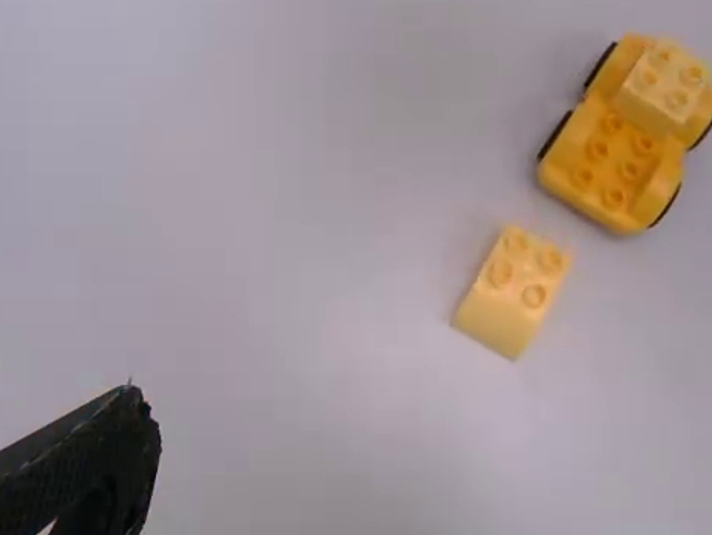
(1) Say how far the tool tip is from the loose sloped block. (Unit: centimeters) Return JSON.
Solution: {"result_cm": 15.3}
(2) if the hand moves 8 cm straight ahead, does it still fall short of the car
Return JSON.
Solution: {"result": true}
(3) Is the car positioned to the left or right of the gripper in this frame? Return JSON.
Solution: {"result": "right"}
